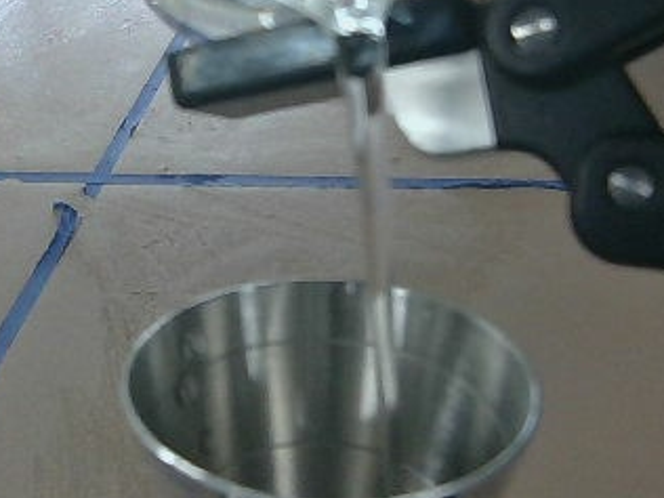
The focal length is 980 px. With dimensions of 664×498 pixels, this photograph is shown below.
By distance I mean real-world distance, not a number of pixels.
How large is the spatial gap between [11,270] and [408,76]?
0.401m

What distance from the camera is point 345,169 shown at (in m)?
0.543

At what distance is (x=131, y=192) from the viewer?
1.757ft

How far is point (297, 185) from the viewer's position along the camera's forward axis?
1.746 ft

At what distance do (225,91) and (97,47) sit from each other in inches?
23.88

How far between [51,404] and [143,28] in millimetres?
393

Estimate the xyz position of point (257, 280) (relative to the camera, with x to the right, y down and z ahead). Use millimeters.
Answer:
(-36, 15, 467)

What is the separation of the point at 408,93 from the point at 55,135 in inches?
20.06

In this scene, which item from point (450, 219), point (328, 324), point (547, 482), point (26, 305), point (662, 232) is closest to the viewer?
point (662, 232)

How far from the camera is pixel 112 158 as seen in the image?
567 mm

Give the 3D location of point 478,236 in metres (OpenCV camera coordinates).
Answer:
(0.071, -0.007, 0.486)

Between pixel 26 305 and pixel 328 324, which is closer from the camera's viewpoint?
pixel 328 324

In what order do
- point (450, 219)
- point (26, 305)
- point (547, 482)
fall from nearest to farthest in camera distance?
point (547, 482), point (26, 305), point (450, 219)

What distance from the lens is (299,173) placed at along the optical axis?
54.2 cm

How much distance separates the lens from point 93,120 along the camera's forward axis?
1.994 ft

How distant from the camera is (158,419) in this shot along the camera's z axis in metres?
0.209

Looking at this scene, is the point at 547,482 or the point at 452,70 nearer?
the point at 452,70

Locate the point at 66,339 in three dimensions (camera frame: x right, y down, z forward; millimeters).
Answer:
(-120, 41, 438)

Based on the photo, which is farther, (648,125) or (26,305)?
(26,305)

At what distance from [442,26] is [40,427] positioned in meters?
0.321

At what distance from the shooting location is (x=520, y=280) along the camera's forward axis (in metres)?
0.458

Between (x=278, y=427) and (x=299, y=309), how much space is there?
0.094 ft

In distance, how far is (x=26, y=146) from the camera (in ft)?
1.919
